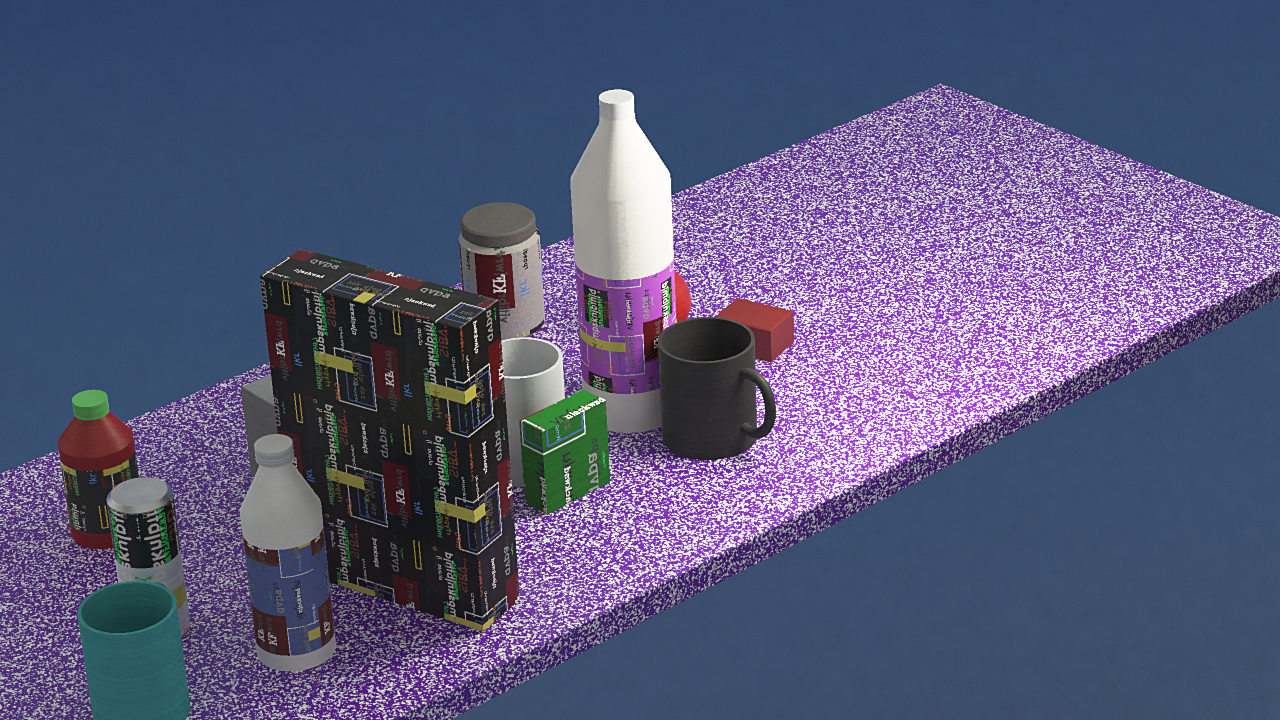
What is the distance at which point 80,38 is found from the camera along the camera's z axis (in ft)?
18.22

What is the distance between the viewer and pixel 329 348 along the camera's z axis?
2552 millimetres

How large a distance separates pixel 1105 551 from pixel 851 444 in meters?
1.20

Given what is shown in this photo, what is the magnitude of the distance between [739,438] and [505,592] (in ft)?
1.03

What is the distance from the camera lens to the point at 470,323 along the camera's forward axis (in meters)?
2.48

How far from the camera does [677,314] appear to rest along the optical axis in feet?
9.81

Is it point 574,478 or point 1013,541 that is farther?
point 1013,541

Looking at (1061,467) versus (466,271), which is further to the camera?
(1061,467)

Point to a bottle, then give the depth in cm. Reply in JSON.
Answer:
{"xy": [622, 265], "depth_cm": 279.2}

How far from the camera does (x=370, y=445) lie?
2575 millimetres

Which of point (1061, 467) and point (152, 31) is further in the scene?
point (152, 31)

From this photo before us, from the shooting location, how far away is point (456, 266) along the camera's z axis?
4724 mm

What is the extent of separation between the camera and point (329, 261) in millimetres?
2574

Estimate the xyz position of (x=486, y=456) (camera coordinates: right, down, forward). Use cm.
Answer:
(-12.2, 7.7, 254.2)

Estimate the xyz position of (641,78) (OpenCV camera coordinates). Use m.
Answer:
(0.002, -0.468, 5.300)

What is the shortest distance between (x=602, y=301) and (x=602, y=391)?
9.3cm

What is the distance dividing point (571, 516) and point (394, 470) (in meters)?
0.23

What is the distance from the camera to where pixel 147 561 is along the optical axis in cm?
255.7
